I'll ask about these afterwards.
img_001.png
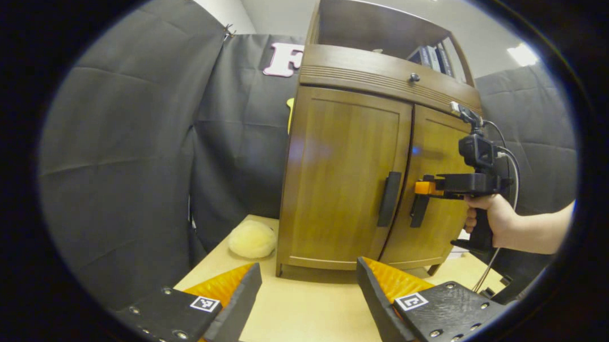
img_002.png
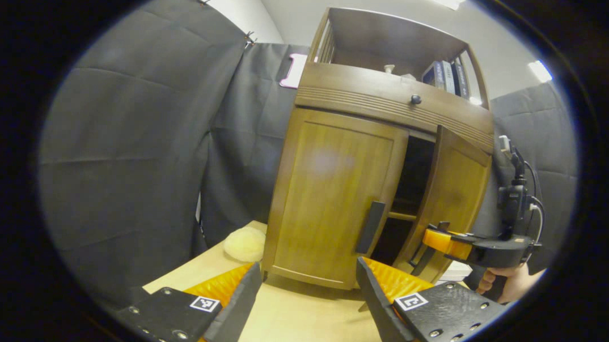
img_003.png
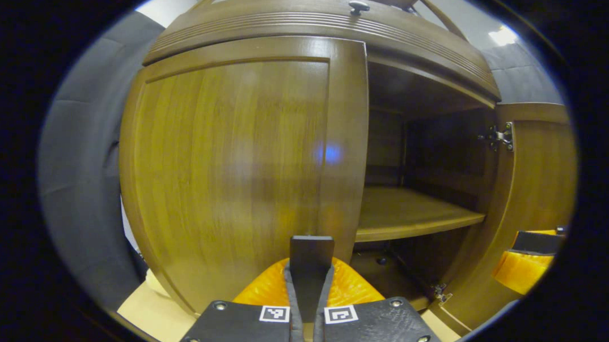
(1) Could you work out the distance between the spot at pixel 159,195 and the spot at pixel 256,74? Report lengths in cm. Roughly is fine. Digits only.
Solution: 14
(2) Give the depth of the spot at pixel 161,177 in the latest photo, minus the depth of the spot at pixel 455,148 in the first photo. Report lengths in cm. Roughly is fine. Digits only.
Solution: -15
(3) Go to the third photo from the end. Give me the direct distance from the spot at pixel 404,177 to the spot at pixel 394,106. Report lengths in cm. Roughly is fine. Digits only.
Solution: 14
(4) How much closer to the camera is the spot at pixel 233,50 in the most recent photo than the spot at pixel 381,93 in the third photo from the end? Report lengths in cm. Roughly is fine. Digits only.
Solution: 16
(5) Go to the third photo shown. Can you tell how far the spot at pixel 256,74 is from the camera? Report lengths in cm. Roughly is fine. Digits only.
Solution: 11
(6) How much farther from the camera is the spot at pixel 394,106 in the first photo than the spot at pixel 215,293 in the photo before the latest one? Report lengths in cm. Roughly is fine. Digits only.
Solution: 20
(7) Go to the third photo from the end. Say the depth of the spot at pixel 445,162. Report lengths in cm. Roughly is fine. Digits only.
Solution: 27
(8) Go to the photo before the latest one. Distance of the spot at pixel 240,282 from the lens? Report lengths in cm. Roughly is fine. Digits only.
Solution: 9
